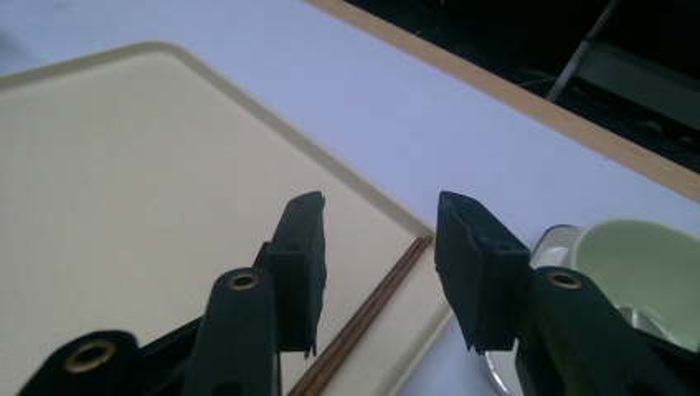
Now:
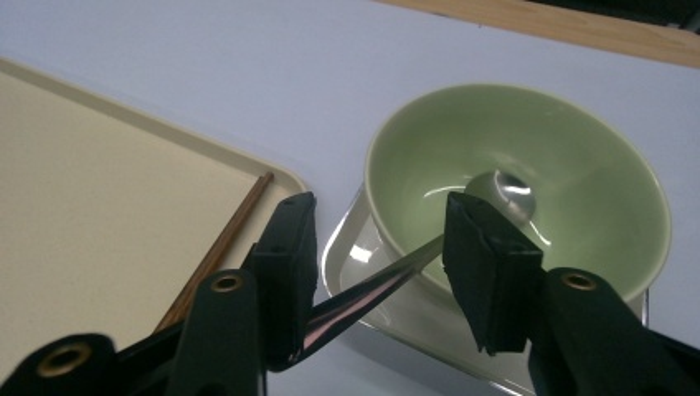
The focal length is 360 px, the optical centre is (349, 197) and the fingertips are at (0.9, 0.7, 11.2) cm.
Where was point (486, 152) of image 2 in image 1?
[633, 289]
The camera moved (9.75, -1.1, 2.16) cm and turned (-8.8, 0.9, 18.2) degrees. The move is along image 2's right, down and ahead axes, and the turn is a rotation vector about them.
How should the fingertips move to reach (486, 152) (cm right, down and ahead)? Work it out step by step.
Match in image 1: (633, 289)
Lens distortion: small
Without the rotation = (633, 289) rotated by (8.8, -0.9, -18.2) degrees = (627, 142)
Shift in x = 627 - 486 = 141 px
Pixels from centre = 627 - 349 = 278 px
Depth = (focal length × move right - pixels from centre × move ahead) / shift = (360 × 9.75 - 278 × 2.16) / 141 = (3510 - 600.48) / 141 = 2909.52 / 141 = 20.6 cm
Right of the camera = (x - centre x) × depth / focal length = (486 - 349) × 20.6 / 360 = 7.8 cm
Down from the camera = (y - centre y) × depth / focal length = (152 - 197) × 20.6 / 360 = -2.6 cm
Offset = (right, down, depth) - fingertips = (7.8, -2.6, 20.6) - (0.9, 0.7, 11.2) = (6.9, -3.3, 9.4) cm
If I closed now, would that point be between the fingertips? no
